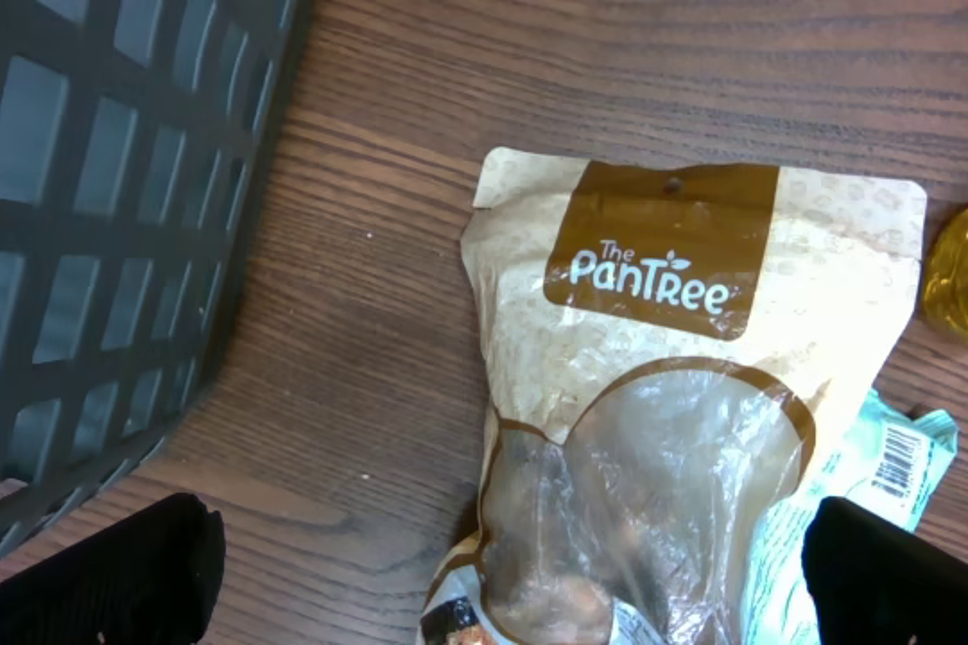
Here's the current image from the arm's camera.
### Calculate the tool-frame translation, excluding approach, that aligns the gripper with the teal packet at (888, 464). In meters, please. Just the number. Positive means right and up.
[0.148, -0.070]

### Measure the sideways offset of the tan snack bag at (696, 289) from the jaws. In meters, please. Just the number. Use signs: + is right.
0.068

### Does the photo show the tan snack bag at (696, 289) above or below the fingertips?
above

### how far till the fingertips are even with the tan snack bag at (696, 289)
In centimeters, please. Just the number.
10.9

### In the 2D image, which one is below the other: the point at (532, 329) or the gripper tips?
the gripper tips

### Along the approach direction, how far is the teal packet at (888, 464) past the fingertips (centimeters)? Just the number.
10.0

